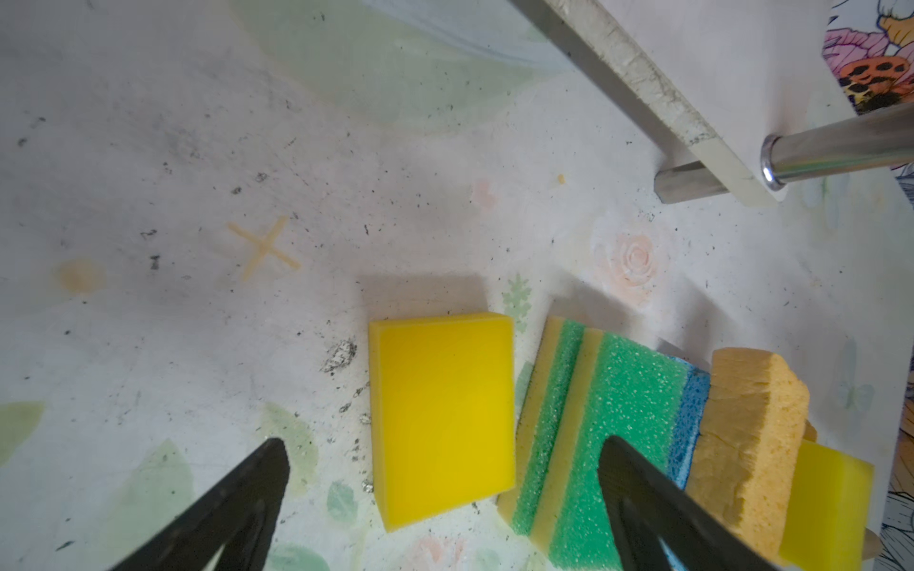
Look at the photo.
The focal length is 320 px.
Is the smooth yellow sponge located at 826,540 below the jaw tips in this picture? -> Yes.
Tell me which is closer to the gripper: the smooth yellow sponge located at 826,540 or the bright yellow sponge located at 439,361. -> The bright yellow sponge.
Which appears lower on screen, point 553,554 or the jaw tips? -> Point 553,554.
